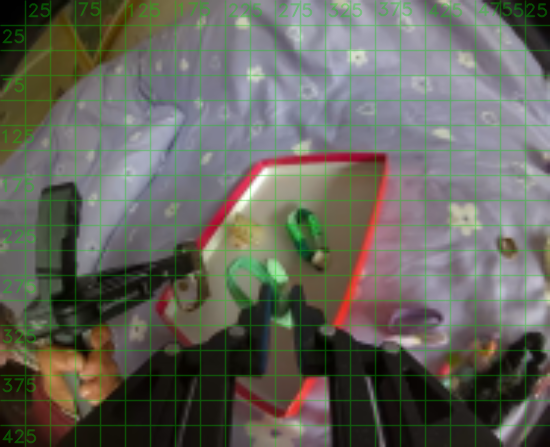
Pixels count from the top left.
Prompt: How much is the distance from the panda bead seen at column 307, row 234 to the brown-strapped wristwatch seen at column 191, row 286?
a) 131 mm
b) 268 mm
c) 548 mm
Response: a

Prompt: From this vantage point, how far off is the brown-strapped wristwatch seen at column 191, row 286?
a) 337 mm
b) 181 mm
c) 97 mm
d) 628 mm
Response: b

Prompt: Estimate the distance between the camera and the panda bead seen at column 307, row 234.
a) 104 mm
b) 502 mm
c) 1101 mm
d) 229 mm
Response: d

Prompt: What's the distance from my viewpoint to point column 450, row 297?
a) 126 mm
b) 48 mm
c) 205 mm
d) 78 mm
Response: a

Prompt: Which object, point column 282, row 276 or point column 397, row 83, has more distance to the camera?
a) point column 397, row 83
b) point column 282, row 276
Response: a

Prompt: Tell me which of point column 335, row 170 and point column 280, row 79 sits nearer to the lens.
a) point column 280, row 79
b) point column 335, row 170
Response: b

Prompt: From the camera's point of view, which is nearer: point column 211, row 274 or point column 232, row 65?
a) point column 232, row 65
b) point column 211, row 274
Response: b

